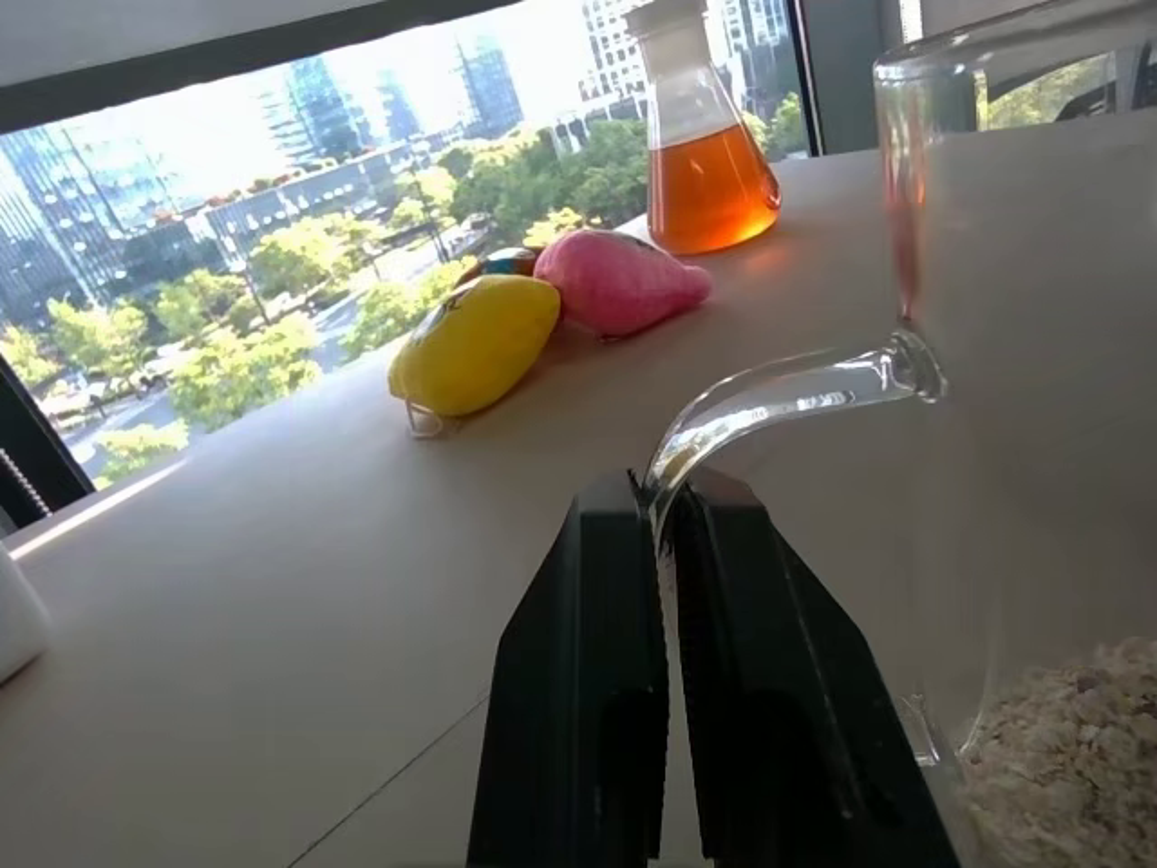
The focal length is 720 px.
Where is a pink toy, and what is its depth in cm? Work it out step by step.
Location: (617, 281)
Edges: (543, 252), (676, 313)
Span in pixels = sqrt((676 - 543)**2 + (313 - 252)**2) = 146 px
Actual span ~ 8.3 cm
Distance from the camera = focal length * actual span / span in pixels = 720 * 8.3 / 146 = 40.9 cm
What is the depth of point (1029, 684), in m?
0.121
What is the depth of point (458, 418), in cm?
36.9
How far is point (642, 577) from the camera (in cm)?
7.1
